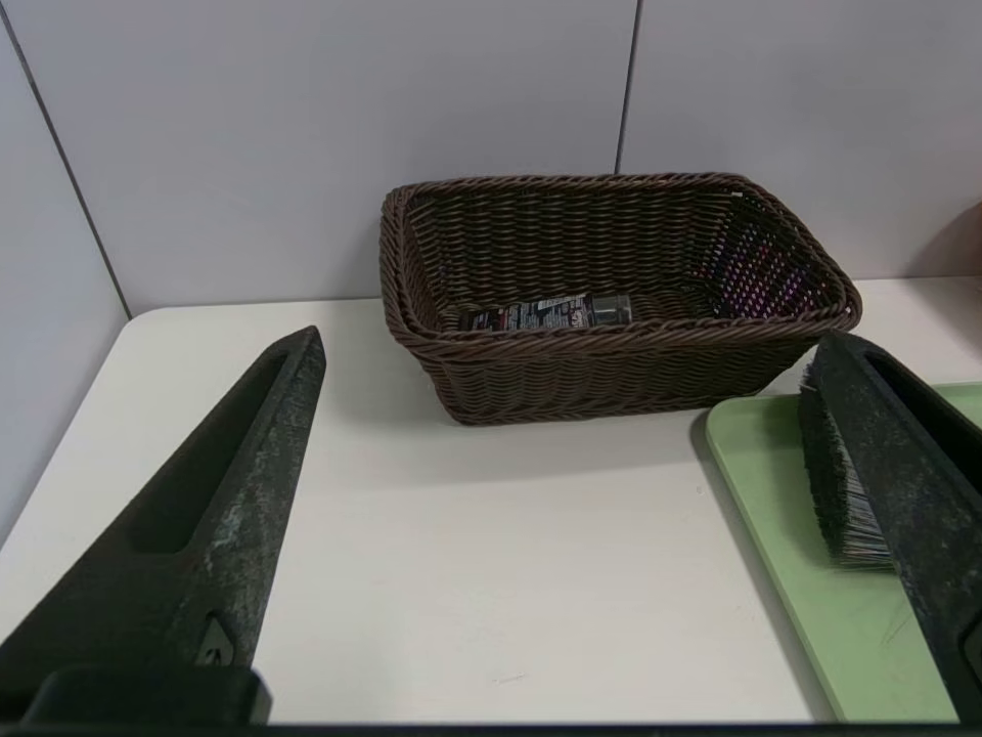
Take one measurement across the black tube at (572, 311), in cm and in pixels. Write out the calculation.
True span ~ 13.9 cm
Endpoints: (462, 316), (632, 309)
Span in pixels = sqrt((632 - 462)**2 + (316 - 309)**2) = 170 px
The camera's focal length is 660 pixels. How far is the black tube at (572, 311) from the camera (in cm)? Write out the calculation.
Distance = focal length * true span / span in pixels = 660 * 13.9 / 170 = 54.0 cm
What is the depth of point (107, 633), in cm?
6.3
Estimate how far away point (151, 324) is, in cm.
53.0
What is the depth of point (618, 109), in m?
0.487
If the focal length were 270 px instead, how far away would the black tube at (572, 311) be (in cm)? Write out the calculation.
Distance = focal length * true span / span in pixels = 270 * 13.9 / 170 = 22.1 cm
